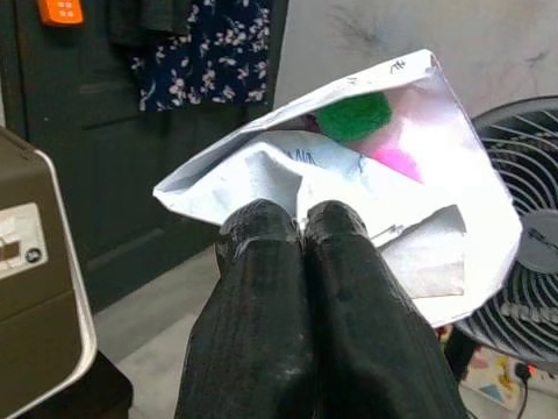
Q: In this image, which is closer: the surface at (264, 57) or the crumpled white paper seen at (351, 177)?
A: The crumpled white paper seen at (351, 177)
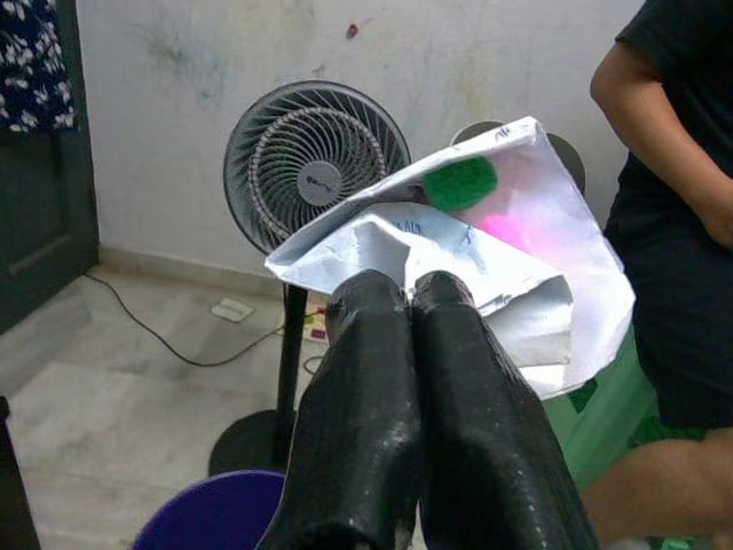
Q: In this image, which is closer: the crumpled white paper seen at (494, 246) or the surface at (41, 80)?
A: The crumpled white paper seen at (494, 246)
